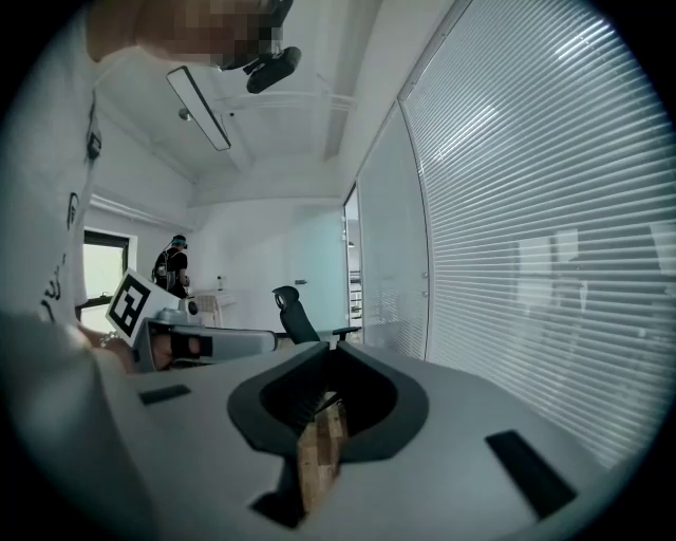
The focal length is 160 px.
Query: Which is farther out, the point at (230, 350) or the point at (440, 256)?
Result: The point at (440, 256) is farther.
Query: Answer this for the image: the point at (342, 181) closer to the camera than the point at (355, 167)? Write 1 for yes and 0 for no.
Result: 0
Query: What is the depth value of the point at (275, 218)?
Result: Its depth is about 2.72 m.
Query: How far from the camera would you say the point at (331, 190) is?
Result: Maybe 2.88 m.
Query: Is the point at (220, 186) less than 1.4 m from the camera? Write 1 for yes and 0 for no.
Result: 0
